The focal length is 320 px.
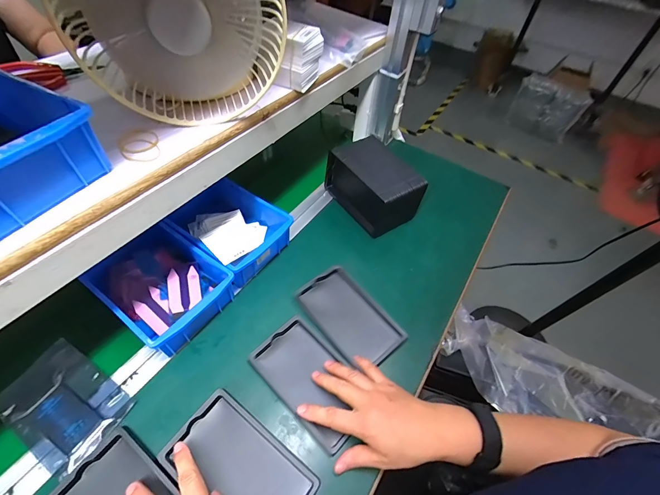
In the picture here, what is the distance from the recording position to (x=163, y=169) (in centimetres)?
32.2

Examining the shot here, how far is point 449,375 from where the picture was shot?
2.275 ft

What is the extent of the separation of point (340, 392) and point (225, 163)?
0.32m

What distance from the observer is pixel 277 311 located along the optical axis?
475 millimetres

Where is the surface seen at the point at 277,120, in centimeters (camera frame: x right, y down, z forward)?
(-7.3, -17.5, 43.5)

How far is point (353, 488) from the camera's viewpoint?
352mm

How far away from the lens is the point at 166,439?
36.5 cm

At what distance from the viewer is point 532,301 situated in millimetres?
1106

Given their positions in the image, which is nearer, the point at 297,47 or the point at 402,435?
the point at 402,435

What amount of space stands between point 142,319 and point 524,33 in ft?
8.77

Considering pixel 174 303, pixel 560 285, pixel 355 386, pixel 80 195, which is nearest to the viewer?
pixel 80 195

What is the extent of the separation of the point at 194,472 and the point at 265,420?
96mm

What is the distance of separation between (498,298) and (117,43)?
123.8cm

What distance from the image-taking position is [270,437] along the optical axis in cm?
37.6

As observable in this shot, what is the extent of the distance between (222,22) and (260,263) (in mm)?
315

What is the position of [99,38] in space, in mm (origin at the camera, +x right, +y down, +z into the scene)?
(-220, -200, 302)

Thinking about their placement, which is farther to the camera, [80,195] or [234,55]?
[234,55]

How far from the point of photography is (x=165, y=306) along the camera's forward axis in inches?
17.13

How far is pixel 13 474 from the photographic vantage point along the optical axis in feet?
1.13

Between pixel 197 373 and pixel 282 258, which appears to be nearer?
pixel 197 373

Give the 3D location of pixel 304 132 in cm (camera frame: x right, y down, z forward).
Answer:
(-7.0, -30.8, 84.8)

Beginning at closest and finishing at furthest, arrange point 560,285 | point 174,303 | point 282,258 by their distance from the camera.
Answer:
point 174,303
point 282,258
point 560,285

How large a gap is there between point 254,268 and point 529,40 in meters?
2.48
